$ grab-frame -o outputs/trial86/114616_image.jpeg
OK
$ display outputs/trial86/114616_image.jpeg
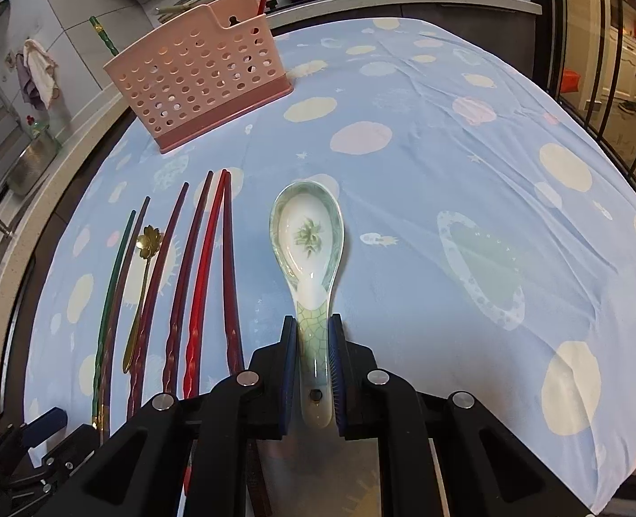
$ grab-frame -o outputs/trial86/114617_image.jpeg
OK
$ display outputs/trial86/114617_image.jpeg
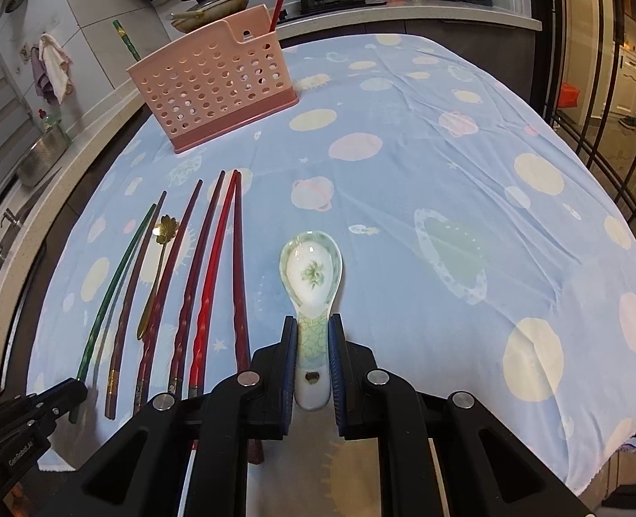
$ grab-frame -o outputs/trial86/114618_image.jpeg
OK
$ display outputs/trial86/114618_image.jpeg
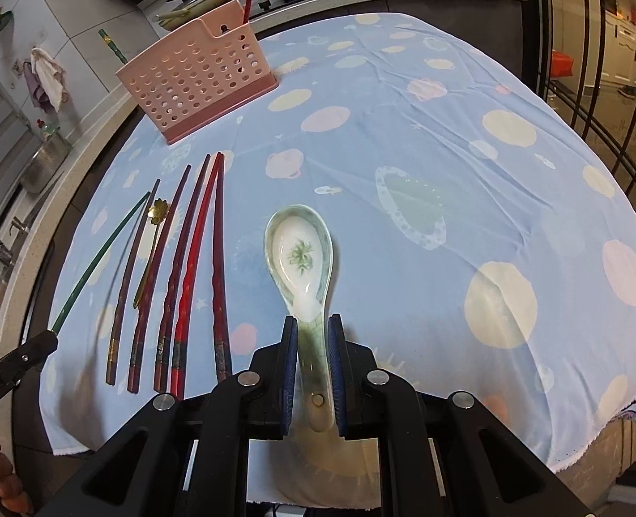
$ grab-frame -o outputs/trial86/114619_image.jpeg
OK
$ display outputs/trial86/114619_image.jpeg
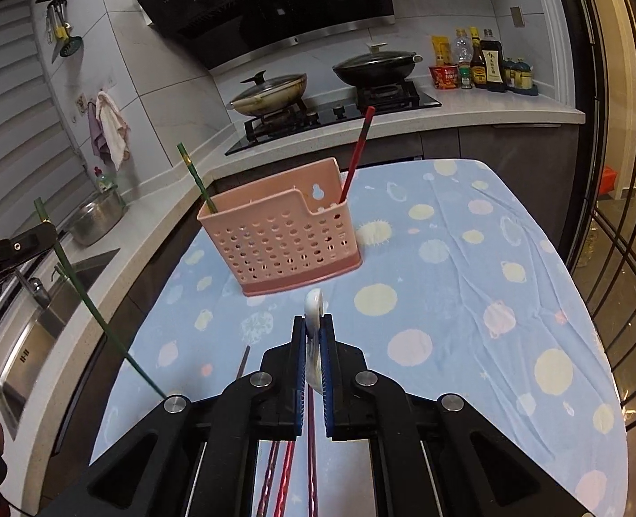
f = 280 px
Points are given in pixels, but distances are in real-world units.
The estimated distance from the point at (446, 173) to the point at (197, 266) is 21.4 inches.
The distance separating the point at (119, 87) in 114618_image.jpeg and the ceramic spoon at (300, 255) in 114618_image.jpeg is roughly 42.3 inches.
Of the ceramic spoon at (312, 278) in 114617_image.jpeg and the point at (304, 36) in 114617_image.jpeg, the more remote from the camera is the point at (304, 36) in 114617_image.jpeg.
